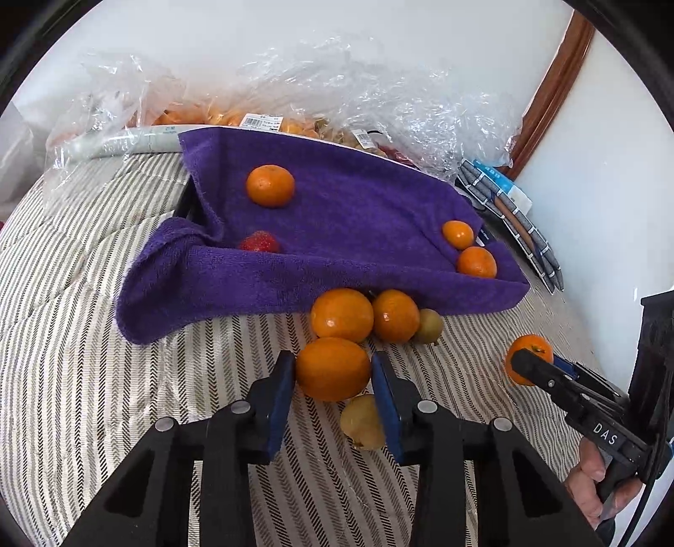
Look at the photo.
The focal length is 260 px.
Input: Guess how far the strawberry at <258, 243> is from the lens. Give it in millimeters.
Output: 148 millimetres.
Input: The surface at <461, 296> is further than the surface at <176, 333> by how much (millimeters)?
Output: 64 millimetres.
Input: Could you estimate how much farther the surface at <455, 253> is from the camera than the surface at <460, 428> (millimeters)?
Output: 190 millimetres.
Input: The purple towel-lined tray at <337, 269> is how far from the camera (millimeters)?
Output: 139 millimetres.
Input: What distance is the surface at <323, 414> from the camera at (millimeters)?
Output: 121 millimetres.
